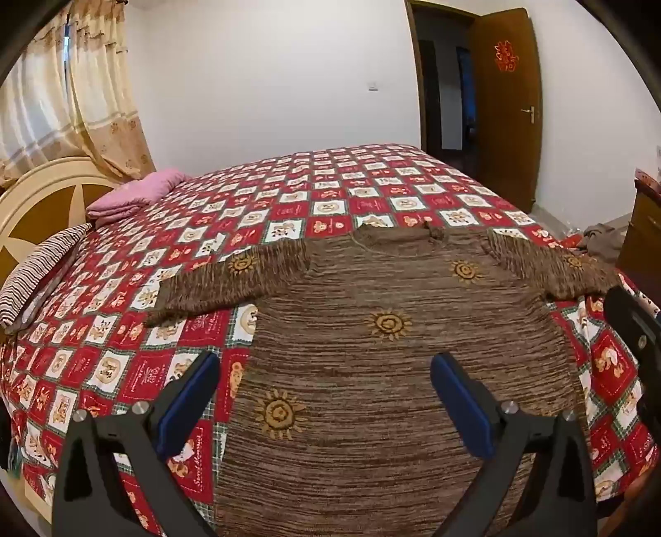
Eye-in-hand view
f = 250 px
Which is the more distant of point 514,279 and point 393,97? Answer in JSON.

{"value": "point 393,97"}

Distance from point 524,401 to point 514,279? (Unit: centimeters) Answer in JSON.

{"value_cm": 19.8}

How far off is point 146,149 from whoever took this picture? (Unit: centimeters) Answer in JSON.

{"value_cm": 153.7}

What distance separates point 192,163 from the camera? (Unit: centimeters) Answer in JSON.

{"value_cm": 189.8}

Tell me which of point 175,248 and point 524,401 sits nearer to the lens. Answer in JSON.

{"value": "point 524,401"}

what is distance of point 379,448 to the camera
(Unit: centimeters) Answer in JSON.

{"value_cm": 18.7}

